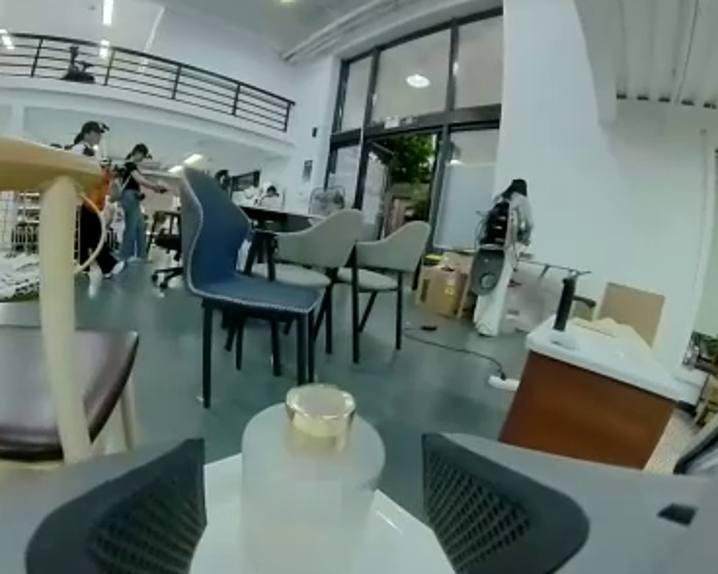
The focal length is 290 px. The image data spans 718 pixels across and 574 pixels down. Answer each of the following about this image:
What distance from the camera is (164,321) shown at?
158.2cm

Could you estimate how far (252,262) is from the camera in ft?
4.116

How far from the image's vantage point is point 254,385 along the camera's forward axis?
1135 millimetres

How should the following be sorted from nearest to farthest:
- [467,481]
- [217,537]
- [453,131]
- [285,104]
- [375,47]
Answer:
[467,481]
[217,537]
[453,131]
[375,47]
[285,104]

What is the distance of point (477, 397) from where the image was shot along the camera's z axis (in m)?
1.409

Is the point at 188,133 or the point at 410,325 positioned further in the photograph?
the point at 188,133

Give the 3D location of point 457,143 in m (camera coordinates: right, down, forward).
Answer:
(1.484, -2.125, 4.131)

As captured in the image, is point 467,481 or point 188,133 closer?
point 467,481

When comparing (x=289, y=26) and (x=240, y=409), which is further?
(x=289, y=26)

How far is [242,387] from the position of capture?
3.608ft

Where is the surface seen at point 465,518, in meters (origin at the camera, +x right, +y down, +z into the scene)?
(0.031, 0.063, 0.067)

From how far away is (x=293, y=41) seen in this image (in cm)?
507.6

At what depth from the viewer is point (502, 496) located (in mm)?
56

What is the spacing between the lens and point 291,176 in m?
5.808

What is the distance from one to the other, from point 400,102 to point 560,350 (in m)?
5.091

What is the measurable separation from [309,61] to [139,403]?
22.761 feet

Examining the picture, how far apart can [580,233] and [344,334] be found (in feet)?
9.044

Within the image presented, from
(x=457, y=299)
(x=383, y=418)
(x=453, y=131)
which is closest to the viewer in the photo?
(x=383, y=418)

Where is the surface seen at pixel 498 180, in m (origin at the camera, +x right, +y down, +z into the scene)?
(1.671, -1.267, 3.324)

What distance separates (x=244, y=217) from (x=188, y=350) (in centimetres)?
72.6

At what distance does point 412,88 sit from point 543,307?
155.12 inches

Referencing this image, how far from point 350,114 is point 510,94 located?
3053 mm

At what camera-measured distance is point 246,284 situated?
1037mm
